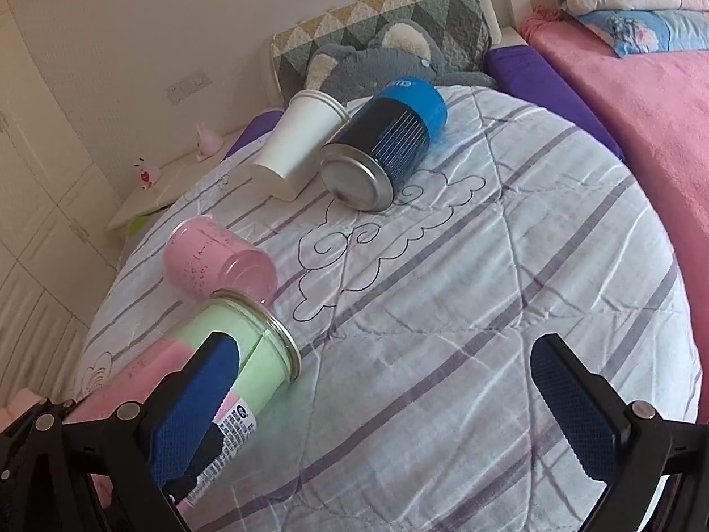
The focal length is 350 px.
estimated width of the can @ column 368, row 159 - 6 cm.
